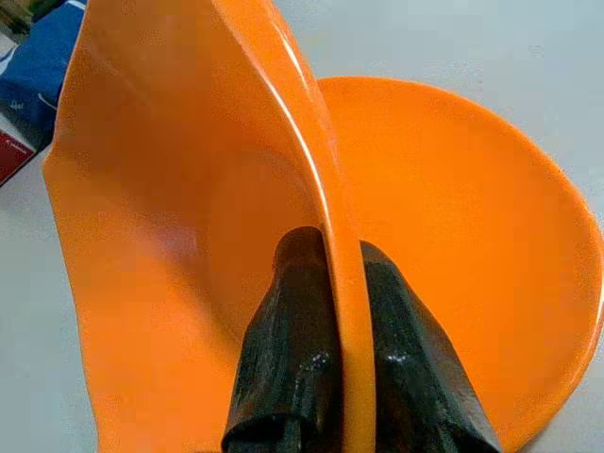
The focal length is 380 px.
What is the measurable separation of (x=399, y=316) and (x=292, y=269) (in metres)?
0.02

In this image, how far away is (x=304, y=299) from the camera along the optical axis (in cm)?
6.3

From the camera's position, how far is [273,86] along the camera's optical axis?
63 mm

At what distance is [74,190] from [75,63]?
0.06 metres

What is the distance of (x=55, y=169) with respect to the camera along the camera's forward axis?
0.566 feet

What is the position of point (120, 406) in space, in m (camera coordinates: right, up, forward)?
(-0.075, -0.077, 0.159)

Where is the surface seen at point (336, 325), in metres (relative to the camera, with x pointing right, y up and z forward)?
(0.006, -0.016, 0.060)

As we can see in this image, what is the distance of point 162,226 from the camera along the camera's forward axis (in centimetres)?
17.2

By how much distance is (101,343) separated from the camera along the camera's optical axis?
169 millimetres

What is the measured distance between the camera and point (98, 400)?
16.1 centimetres

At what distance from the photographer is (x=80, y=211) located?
17.6 centimetres

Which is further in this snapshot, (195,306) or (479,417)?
(195,306)

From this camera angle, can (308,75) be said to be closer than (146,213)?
Yes

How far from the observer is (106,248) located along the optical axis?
175mm

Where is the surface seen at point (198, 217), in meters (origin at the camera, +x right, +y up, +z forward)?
(-0.043, 0.002, 0.163)

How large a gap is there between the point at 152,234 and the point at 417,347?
144 millimetres

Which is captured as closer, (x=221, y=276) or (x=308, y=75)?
(x=308, y=75)

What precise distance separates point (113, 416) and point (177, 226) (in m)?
0.08

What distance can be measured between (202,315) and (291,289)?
113 millimetres

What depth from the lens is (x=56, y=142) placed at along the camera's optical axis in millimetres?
168
